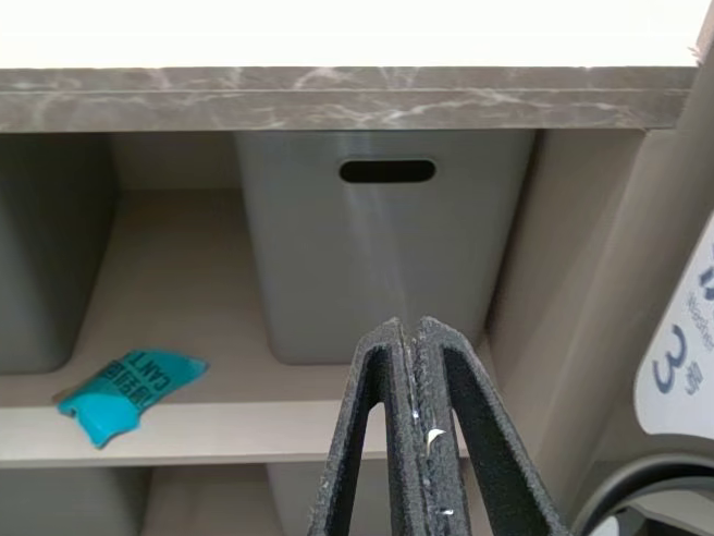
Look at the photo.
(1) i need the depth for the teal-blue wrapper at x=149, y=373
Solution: 74.3 centimeters.
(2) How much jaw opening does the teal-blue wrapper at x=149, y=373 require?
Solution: 6.1 centimeters.
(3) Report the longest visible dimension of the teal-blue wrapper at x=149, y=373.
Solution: 12.2 centimeters.
